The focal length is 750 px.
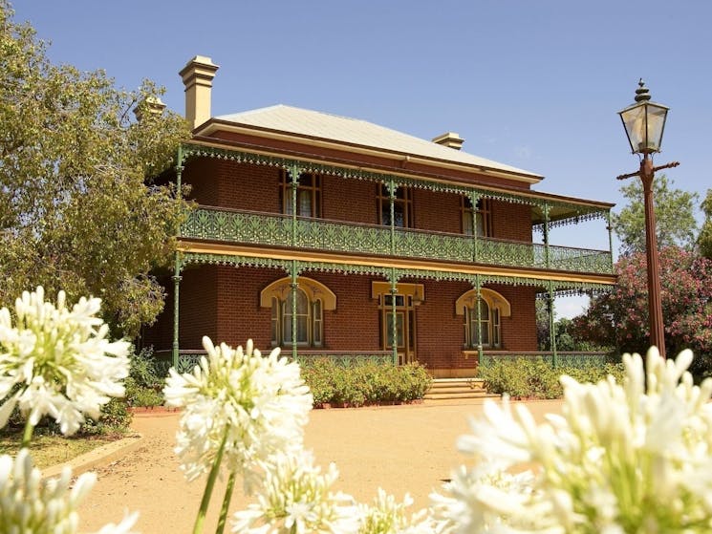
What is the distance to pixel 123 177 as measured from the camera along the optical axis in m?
11.8

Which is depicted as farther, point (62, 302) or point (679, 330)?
point (679, 330)

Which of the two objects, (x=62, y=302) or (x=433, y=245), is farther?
(x=433, y=245)

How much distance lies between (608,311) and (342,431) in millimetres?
16602

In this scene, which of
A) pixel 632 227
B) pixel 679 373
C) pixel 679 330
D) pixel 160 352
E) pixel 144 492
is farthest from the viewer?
pixel 632 227

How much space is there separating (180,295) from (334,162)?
5.70 metres

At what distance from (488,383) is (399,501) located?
14.2 m

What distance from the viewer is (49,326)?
1.32 meters

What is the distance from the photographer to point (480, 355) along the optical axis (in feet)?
70.2

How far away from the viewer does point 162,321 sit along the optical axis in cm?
2138

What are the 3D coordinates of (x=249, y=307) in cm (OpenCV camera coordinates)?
(-278, 105, 1961)

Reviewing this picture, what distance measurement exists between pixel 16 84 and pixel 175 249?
175 inches

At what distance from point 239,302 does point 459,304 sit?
7591 mm

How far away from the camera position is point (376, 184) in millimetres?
22812

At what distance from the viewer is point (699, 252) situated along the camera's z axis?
3180 cm

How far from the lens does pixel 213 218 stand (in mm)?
17656

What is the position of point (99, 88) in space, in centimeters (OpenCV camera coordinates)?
(-417, -291, 1218)

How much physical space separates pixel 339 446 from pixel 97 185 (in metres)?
5.31

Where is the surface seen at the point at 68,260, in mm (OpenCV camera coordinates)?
(-4181, -97, 10875)

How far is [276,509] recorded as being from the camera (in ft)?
4.80

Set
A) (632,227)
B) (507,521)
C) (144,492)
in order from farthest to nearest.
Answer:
(632,227), (144,492), (507,521)

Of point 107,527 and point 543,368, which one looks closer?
point 107,527

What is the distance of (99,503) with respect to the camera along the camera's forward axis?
6.75 m
